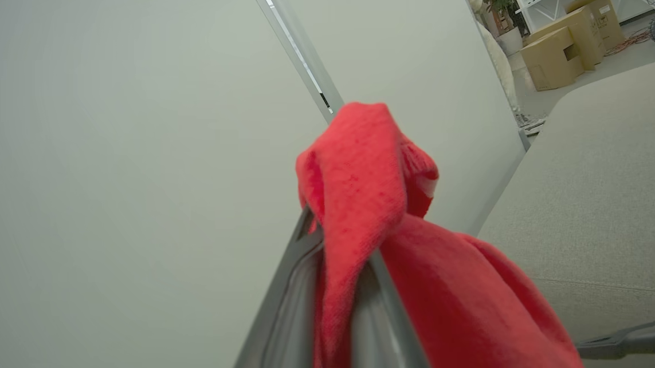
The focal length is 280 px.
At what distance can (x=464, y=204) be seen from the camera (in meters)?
1.04

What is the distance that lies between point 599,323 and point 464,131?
0.80 m

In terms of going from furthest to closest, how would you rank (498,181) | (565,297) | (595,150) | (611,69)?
(611,69)
(498,181)
(595,150)
(565,297)

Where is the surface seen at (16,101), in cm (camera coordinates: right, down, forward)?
(-48.3, -12.8, 40.0)

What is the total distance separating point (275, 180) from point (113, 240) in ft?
1.05

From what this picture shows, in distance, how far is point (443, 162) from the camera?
0.99m

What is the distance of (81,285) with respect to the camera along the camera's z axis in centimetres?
42.8

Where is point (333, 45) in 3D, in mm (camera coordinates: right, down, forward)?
(19, -383, 763)

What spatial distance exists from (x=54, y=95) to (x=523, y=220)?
2.991 feet

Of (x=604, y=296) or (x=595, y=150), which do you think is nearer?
(x=604, y=296)

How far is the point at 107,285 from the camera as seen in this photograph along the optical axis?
0.45 meters

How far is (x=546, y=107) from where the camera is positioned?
2228mm

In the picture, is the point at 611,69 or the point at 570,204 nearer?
the point at 570,204

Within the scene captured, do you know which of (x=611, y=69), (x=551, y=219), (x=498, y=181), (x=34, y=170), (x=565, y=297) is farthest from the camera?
(x=611, y=69)

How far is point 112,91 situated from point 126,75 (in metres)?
0.04

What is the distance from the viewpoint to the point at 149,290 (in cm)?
48.3

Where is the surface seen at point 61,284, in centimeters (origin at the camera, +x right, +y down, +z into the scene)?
(-41.7, 15.8, 41.4)

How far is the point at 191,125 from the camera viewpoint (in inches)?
21.59

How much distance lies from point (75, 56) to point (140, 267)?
0.38 metres

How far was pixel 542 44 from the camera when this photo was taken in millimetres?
2354

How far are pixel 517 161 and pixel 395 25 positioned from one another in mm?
899

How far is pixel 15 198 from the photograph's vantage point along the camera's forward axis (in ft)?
1.28

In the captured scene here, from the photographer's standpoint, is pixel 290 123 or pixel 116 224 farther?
pixel 290 123
